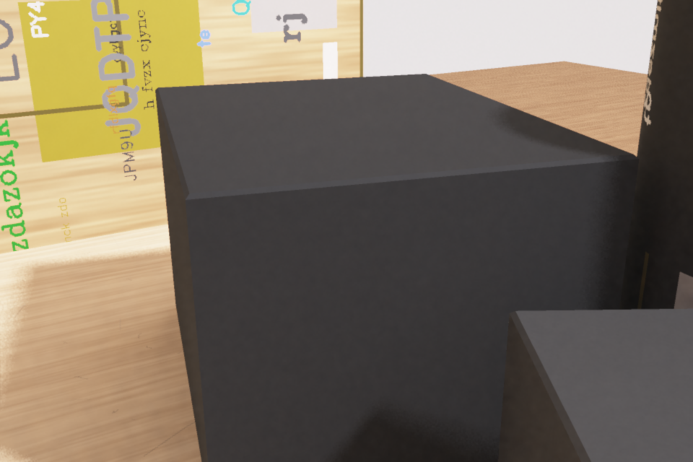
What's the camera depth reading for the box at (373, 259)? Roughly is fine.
approximately 136 millimeters

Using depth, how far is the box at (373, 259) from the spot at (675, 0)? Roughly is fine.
approximately 78 millimeters

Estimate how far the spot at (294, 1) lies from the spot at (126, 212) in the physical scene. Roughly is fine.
approximately 141 millimeters

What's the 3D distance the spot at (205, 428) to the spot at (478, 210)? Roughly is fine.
approximately 65 millimeters

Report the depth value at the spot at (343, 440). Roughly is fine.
approximately 148 millimeters

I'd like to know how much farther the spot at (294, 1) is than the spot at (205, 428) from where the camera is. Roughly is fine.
approximately 257 millimeters

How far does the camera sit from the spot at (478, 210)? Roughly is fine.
approximately 139 millimeters

